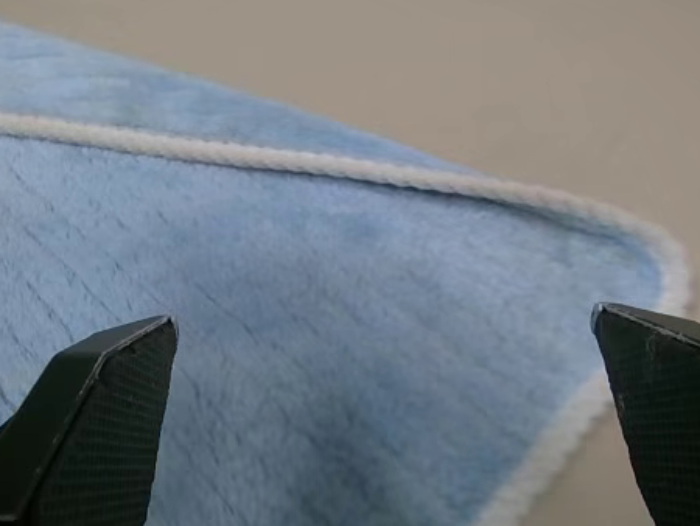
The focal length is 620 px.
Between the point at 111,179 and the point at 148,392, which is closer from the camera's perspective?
the point at 148,392

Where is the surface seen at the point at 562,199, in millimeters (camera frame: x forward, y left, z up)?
(204, -70, 20)

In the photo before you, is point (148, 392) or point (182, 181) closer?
point (148, 392)

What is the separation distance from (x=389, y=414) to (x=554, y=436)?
39 millimetres

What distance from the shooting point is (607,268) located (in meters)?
0.184

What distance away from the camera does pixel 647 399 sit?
8.8 cm

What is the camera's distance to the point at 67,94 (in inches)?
9.82

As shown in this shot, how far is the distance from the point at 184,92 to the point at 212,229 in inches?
3.36

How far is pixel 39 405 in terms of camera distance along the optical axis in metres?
0.066

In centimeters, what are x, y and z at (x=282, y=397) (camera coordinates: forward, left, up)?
(14.9, 1.7, -3.3)

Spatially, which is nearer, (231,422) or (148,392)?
(148,392)

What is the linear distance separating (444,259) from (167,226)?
0.088m

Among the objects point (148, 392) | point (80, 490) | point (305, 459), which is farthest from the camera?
point (305, 459)

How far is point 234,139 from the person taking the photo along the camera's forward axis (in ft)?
0.751

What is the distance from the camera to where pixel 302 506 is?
0.129 m

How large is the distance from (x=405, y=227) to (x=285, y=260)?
40 mm

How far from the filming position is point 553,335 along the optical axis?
0.166 m

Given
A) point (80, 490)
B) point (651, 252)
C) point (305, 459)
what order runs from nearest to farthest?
1. point (80, 490)
2. point (305, 459)
3. point (651, 252)

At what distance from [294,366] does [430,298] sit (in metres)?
0.045

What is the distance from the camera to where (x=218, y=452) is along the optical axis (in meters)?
0.137

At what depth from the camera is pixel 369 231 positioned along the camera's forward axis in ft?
0.642

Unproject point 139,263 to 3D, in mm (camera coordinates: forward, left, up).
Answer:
(182, 63, 0)

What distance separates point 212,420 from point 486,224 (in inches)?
4.17
